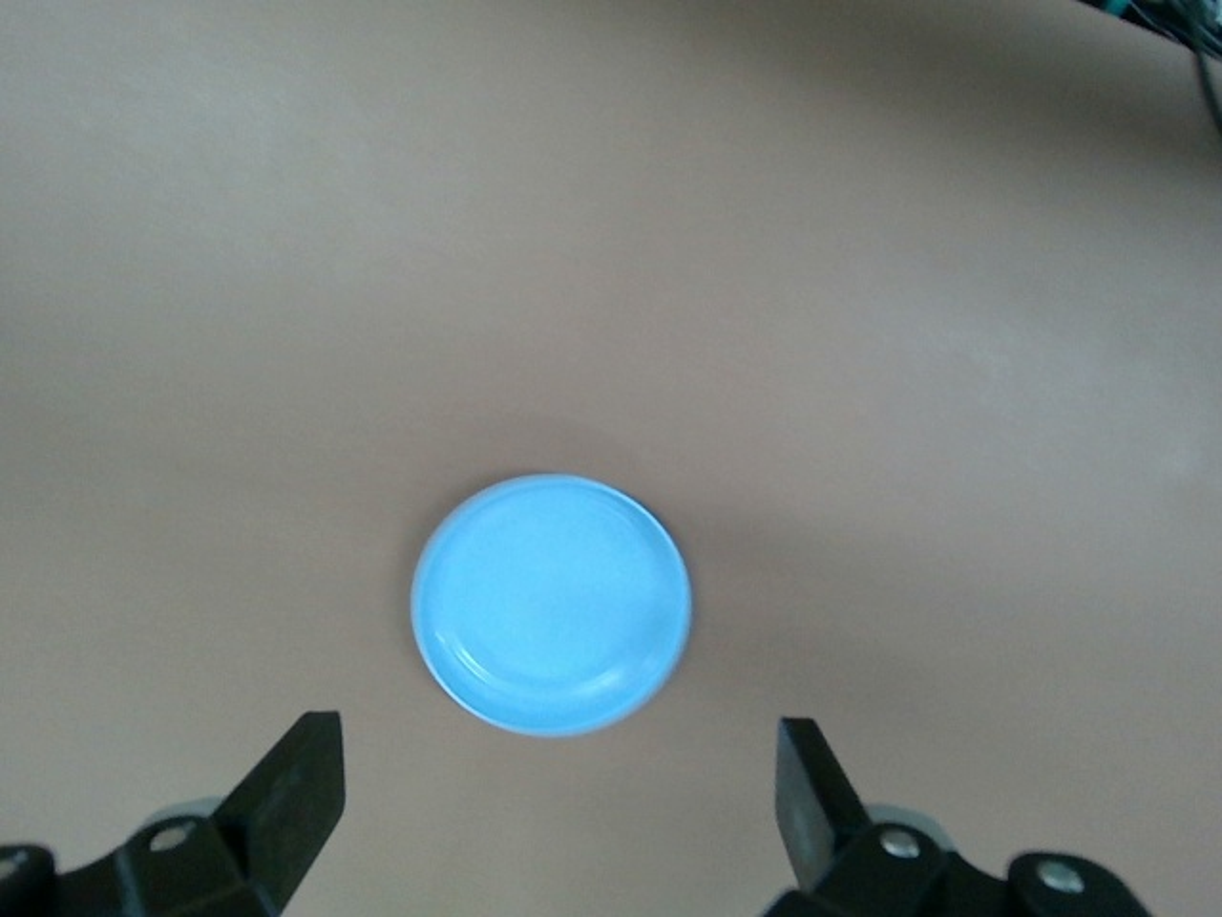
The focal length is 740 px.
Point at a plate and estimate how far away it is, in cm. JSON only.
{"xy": [548, 591], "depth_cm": 55.0}
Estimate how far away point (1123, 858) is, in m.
0.64
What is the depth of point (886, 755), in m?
0.60
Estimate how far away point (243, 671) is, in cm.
54.9
